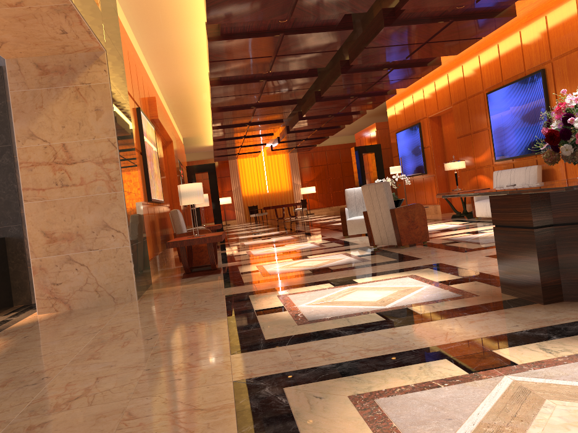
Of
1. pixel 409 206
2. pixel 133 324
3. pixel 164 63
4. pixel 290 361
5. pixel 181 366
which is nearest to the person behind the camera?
pixel 290 361

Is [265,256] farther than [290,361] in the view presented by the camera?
Yes

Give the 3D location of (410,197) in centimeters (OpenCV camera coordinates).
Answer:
(374, -58, 1672)

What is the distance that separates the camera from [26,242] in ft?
22.5

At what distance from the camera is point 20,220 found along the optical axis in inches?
269

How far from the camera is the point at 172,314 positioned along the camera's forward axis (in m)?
4.84

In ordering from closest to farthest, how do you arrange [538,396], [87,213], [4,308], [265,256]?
[538,396]
[87,213]
[4,308]
[265,256]

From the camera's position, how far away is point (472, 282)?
14.7 ft

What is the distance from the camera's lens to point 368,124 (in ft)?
88.8

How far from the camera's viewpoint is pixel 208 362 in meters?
3.15

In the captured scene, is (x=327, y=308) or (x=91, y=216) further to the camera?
(x=91, y=216)

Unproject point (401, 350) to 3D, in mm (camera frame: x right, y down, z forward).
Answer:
(596, 705, 2906)

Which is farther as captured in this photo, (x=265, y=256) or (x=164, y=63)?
(x=164, y=63)

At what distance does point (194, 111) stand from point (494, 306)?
51.0ft

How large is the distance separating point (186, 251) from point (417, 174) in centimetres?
918

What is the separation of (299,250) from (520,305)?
599cm

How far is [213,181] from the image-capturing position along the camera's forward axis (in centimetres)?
1869

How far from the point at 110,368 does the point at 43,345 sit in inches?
48.1

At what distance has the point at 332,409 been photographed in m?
2.22

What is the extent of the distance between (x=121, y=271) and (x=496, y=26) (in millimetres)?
7044

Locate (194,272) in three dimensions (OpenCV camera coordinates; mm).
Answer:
(-1308, 775, 7660)

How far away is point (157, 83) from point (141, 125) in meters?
5.58

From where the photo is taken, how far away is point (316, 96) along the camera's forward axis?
13859 millimetres
